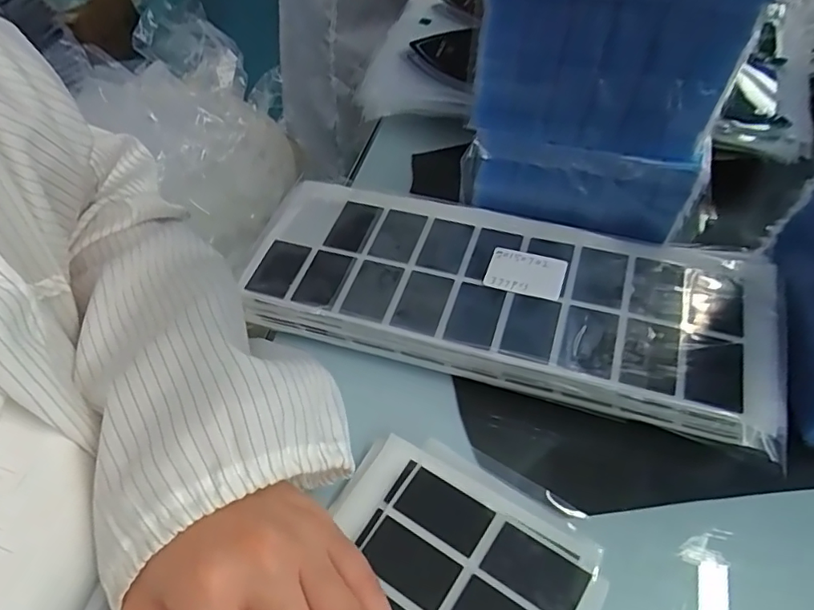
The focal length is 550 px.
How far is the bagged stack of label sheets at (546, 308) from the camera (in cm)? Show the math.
Edges: (265, 228), (785, 363)
True span: about 30.0 cm
Span in the image = sqrt((785 - 265)^2 + (363 - 228)^2) = 537 px
Distance from the camera = focal length * true span / span in the image = 550 * 30.0 / 537 = 30.7 cm
